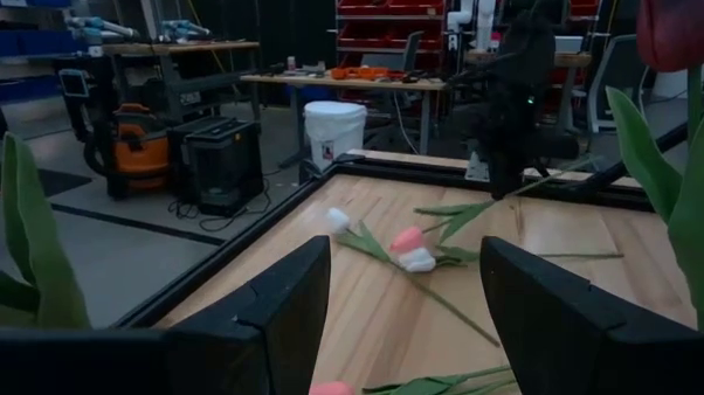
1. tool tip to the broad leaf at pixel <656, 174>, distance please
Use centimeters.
roughly 14.4 centimeters
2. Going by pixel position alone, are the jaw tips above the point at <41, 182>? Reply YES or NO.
NO
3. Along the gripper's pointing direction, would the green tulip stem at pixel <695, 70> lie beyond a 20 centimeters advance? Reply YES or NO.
NO
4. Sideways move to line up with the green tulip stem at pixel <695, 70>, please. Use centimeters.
right: 12.3 centimeters
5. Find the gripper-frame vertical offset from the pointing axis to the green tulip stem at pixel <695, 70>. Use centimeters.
up: 4.9 centimeters
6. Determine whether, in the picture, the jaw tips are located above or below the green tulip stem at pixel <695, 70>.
below
